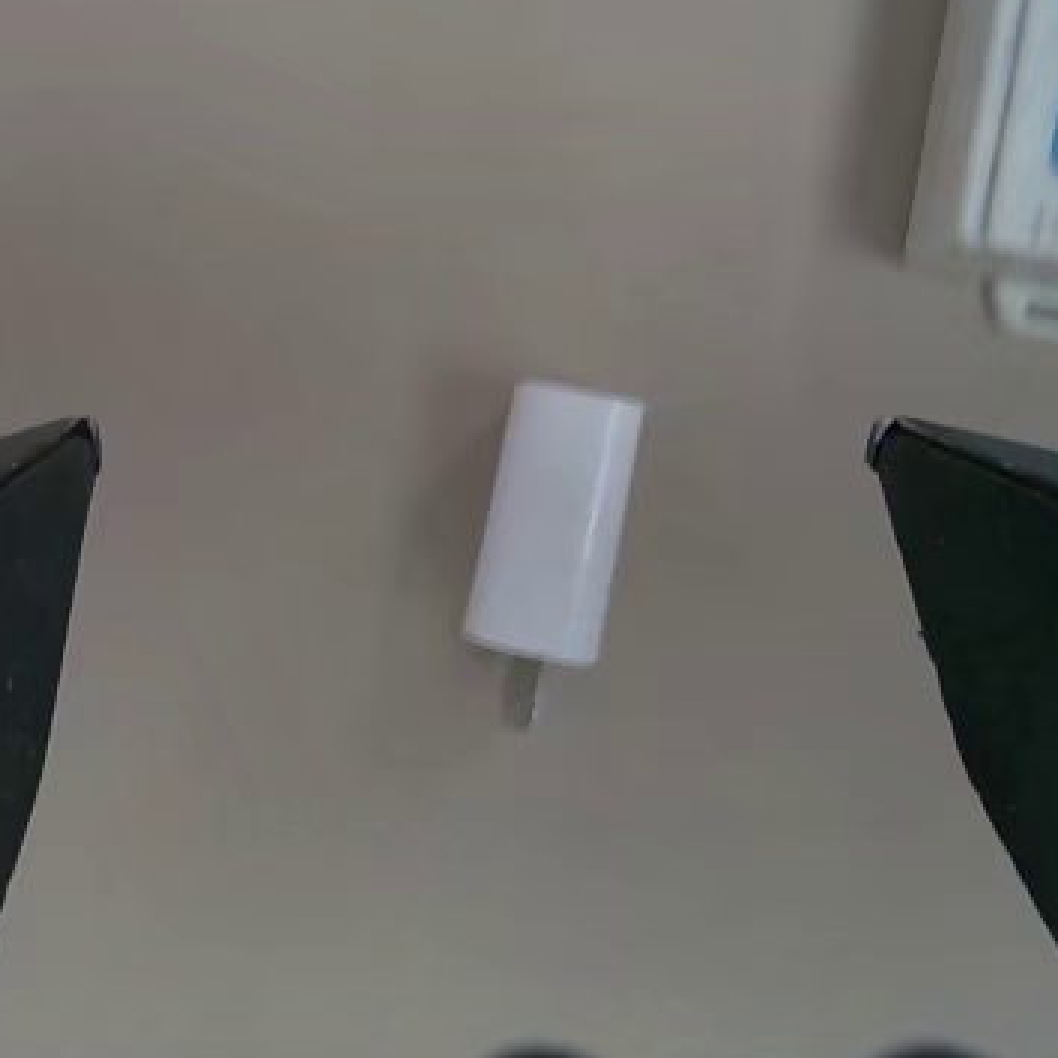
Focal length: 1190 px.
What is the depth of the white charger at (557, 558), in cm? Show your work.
True size ≈ 2.2 cm
Opposite edges: (484, 544), (613, 570)
Size in the image = √((613 − 484)² + (570 − 544)²) = 132 px
Depth = focal length × true size ÷ size in the image = 1190 × 2.2 ÷ 132 = 19.8 cm
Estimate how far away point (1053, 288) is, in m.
0.202
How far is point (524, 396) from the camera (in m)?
0.198
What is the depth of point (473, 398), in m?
0.225
